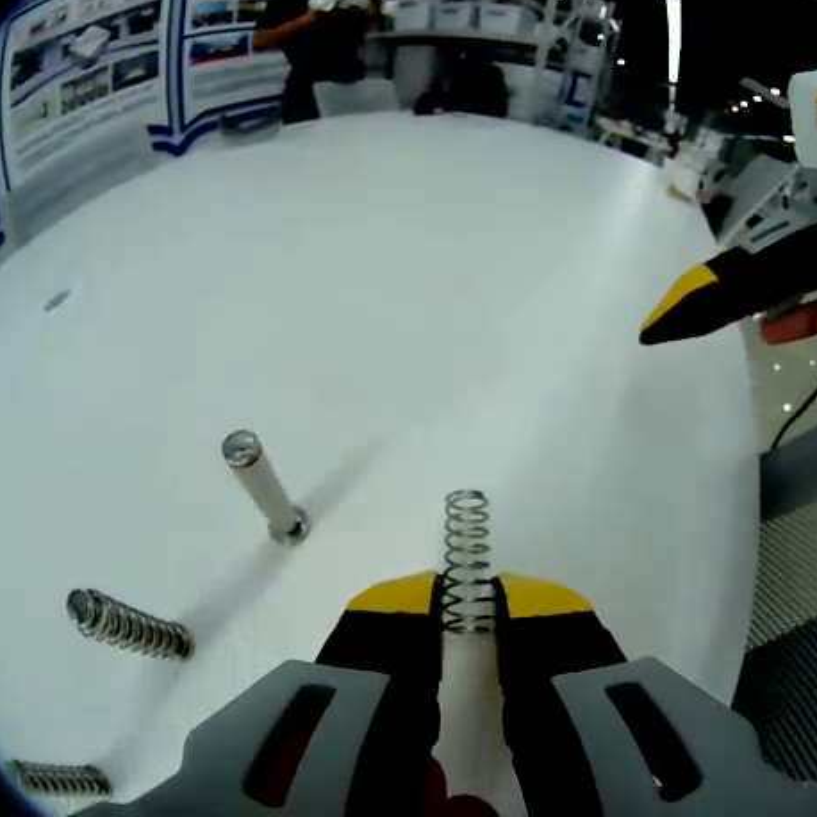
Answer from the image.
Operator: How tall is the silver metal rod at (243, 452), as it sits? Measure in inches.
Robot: 2.3
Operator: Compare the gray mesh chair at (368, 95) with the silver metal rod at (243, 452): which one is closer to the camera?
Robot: silver metal rod
